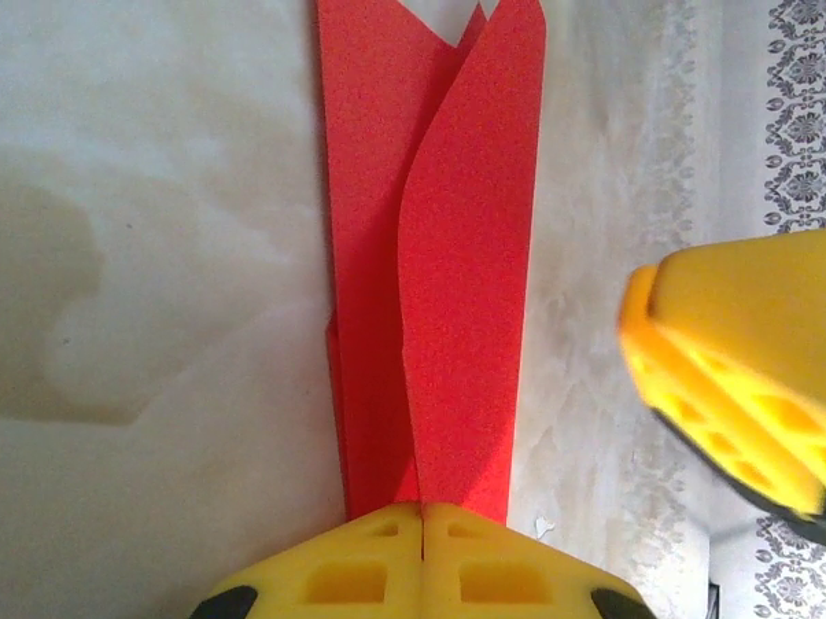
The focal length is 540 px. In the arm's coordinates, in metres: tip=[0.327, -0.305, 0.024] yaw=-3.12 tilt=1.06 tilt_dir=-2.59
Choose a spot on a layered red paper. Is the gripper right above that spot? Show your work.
Layered red paper: at (434, 120)
Spot straight below the gripper: (372, 519)
Error right in the image ≈ 0.013 m
Error up in the image ≈ 0.078 m
Image right, in the arm's axes = (cos(yaw), sin(yaw)) = (cos(-3.12), sin(-3.12)) = (-1.000, -0.022)
Image up, in the arm's axes = (-sin(yaw), cos(yaw)) = (0.022, -1.000)
Move = error right * image right + error up * image up = 0.013 * (-1.000, -0.022) + 0.078 * (0.022, -1.000) = (-0.011, -0.078) m
New position = tip + move = (0.327, -0.305) + (-0.011, -0.078) = (0.316, -0.383) m
Length of the move = sqrt((-0.011)^2 + (-0.078)^2) = 0.079 m
Lined up (within 0.02 m)? 0.079 >= 0.02, so no
